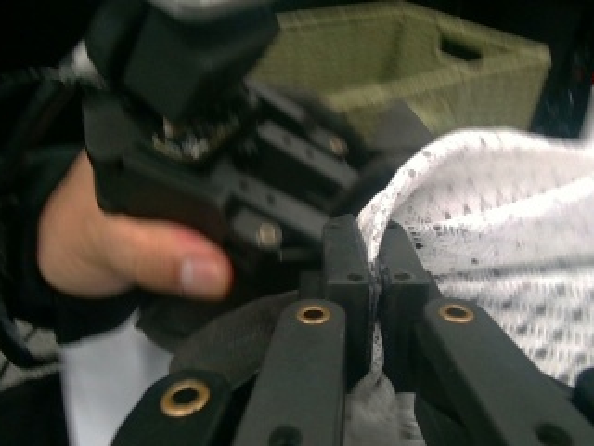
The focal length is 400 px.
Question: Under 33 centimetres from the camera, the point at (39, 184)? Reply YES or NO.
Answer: YES

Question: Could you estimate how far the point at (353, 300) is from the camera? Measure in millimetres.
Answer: 76 millimetres

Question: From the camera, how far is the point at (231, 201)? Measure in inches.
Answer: 5.0 inches

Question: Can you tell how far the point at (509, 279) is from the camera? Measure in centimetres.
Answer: 13.8 centimetres

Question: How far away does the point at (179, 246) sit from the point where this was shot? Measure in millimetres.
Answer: 125 millimetres

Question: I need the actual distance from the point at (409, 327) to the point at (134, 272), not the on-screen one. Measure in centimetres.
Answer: 9.2 centimetres

